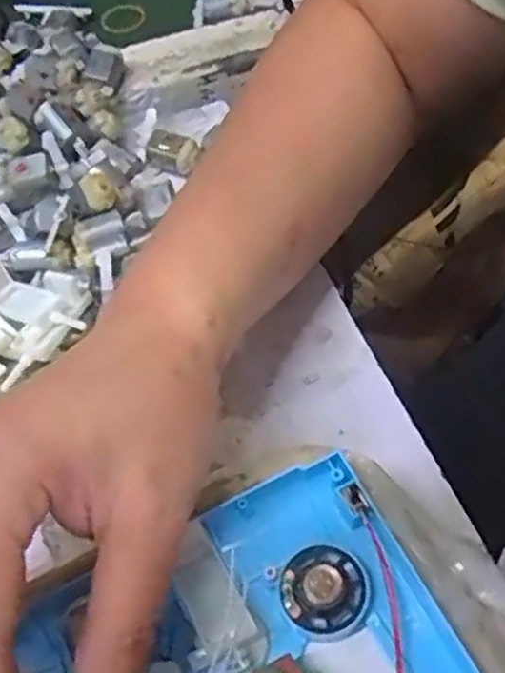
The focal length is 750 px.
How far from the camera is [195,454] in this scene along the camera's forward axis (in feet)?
0.72

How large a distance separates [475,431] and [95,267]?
242 millimetres

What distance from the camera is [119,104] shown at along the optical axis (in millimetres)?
442

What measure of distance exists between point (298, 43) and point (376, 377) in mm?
153

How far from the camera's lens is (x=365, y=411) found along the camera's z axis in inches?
13.02

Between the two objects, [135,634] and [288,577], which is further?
[288,577]

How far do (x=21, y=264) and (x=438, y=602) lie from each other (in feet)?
0.81

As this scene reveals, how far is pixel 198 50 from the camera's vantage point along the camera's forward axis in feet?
1.53

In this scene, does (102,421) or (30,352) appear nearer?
(102,421)

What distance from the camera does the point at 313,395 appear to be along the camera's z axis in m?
0.34

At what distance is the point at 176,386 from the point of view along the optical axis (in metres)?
0.23

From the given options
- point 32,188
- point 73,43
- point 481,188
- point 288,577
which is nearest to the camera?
point 288,577

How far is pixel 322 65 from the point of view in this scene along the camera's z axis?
1.052 ft

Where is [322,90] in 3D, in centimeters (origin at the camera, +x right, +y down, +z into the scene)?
(3.0, -10.5, 31.9)

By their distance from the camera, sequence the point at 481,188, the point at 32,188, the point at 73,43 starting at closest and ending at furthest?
the point at 32,188 → the point at 73,43 → the point at 481,188

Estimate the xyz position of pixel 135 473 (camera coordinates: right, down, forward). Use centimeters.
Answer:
(-3.2, 3.8, 20.8)

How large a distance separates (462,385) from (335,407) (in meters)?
0.15

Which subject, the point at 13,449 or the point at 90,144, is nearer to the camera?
the point at 13,449

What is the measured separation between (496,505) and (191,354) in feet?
0.90

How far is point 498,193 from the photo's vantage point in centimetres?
67.0

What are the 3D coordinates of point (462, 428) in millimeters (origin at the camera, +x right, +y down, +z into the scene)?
(127, 56, 449)

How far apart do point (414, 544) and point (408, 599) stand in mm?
20

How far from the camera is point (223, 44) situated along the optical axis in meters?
0.47
